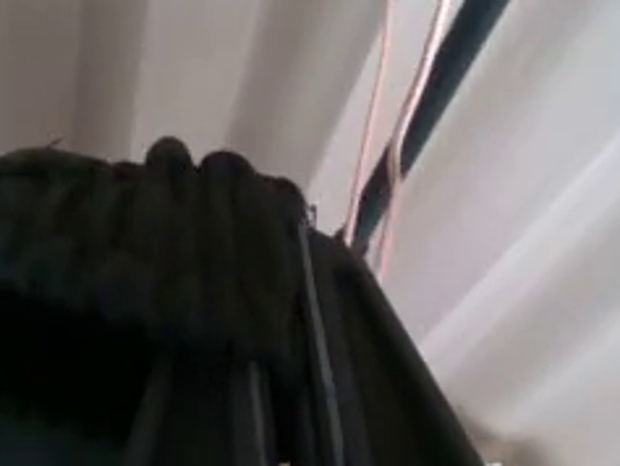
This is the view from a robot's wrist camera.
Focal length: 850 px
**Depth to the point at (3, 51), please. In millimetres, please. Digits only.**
836

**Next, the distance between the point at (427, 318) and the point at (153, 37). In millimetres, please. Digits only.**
500

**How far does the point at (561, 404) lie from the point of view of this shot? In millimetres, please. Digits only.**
1194

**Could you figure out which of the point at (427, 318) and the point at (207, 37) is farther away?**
point at (427, 318)

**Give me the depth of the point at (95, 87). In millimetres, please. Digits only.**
870

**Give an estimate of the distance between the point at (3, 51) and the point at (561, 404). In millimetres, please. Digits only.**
846

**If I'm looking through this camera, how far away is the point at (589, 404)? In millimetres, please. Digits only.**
1188

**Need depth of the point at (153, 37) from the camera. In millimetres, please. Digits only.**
782

